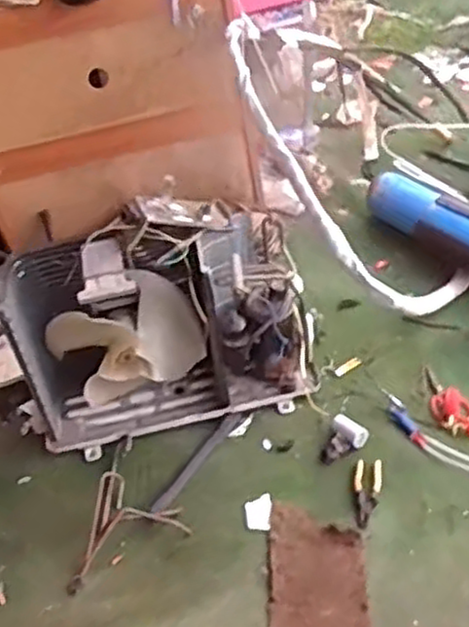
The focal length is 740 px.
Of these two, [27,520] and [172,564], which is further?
[27,520]

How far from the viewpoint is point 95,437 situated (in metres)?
2.13

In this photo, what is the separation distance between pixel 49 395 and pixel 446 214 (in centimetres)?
136.9

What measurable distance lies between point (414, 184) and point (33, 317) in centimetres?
138.6

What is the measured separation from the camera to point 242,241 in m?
1.89

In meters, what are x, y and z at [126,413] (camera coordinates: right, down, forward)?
(-0.312, 0.290, 2.150)

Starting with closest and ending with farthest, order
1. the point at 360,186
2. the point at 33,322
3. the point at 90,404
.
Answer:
the point at 33,322
the point at 90,404
the point at 360,186

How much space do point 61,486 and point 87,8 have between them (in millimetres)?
1376

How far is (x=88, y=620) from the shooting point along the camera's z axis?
1.74 meters

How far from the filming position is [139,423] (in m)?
2.13

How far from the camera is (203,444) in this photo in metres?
2.04

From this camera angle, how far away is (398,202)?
252.0 centimetres

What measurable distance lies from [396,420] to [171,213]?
0.81 meters

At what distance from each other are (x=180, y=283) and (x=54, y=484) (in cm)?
69.9

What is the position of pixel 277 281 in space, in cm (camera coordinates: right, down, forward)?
(11.1, -8.1, 191.2)

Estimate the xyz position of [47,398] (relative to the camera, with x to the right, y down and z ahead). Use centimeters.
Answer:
(-51.7, 23.5, 204.4)

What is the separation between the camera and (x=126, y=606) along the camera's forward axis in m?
1.75

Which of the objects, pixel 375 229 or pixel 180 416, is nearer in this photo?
pixel 180 416

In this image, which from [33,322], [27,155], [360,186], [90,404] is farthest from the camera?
[360,186]

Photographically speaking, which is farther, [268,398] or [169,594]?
[268,398]

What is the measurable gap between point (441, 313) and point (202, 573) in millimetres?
1055

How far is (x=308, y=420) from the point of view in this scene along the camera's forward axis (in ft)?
6.69

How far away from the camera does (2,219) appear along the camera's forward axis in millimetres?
2578
